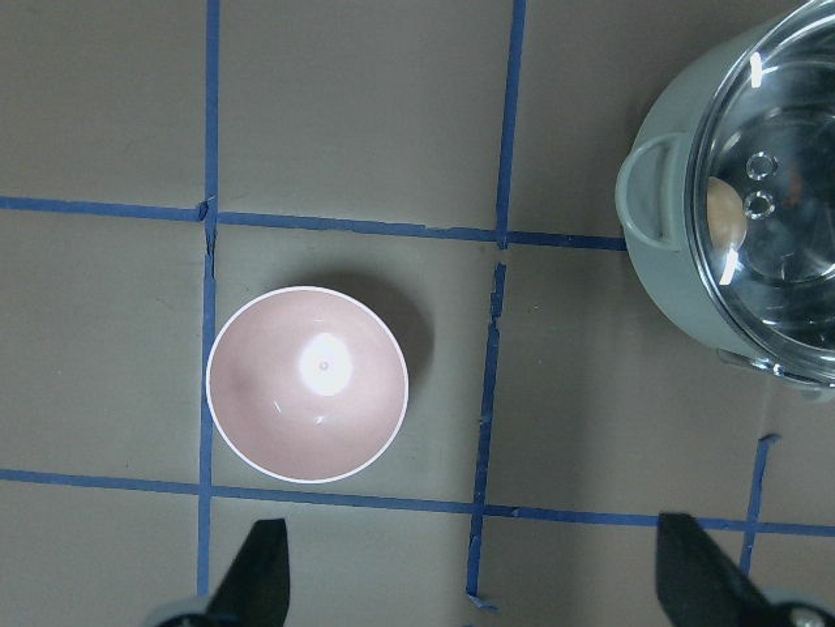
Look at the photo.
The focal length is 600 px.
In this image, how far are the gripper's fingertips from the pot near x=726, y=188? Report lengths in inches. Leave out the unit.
14.0
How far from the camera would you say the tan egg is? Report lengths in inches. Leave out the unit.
16.3
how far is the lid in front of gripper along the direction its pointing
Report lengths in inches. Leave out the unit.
11.9
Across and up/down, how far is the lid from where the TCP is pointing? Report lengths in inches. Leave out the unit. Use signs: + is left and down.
[-9.2, -5.2]
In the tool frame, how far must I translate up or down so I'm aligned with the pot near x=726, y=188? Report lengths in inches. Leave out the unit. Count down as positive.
-4.5
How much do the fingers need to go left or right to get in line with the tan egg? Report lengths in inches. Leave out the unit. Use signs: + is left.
-7.7
